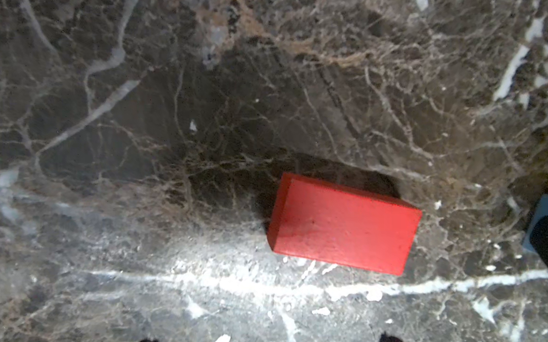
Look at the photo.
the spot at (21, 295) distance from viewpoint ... 12 cm
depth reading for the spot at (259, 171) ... 13 cm
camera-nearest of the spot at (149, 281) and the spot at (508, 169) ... the spot at (149, 281)
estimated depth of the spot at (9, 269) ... 12 cm
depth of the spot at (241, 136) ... 13 cm
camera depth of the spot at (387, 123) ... 14 cm
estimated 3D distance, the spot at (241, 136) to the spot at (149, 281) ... 7 cm
